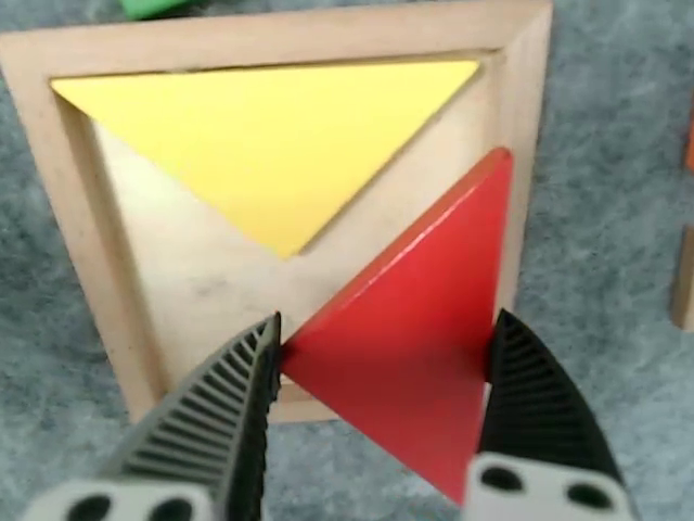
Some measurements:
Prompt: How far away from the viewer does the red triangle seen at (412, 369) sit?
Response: Looks like 4.8 in.

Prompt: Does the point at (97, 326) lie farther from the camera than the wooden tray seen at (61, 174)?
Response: yes

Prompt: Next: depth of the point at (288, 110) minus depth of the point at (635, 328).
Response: About -2.0 in.

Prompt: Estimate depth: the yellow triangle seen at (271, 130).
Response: Roughly 4.8 in.

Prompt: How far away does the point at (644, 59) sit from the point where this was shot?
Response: 5.1 in, roughly.

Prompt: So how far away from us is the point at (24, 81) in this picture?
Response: Looks like 4.4 in.

